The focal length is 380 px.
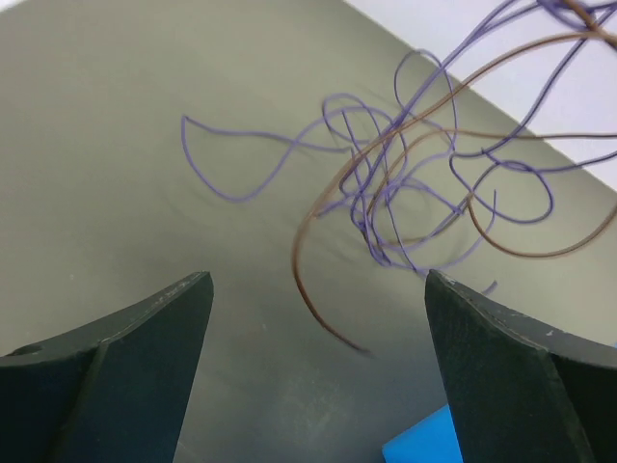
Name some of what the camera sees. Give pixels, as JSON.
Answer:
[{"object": "cables", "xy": [415, 174]}, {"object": "cropped blue plastic bin", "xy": [419, 449]}]

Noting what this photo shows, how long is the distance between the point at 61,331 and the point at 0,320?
29 mm

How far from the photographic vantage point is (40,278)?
8.04 inches

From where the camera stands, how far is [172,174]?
0.252 metres

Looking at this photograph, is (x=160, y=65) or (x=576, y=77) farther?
(x=576, y=77)

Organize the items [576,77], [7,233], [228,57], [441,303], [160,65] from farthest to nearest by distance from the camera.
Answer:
1. [576,77]
2. [228,57]
3. [160,65]
4. [7,233]
5. [441,303]

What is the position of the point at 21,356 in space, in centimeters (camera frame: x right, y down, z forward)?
(-5.4, 2.3, 6.9)

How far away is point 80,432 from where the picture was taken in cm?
6.9

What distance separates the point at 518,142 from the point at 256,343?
1.073ft

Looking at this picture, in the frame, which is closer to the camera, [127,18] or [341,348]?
[341,348]

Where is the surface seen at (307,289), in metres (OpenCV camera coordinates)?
(-0.004, 0.038, 0.248)

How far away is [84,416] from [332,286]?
19.2cm

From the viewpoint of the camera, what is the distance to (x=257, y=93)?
30.2 cm

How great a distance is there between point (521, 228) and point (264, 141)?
0.767ft

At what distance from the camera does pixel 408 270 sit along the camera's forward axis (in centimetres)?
27.7

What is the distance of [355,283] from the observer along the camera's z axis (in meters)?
0.260

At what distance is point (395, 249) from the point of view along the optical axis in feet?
0.923

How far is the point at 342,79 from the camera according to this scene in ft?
1.107
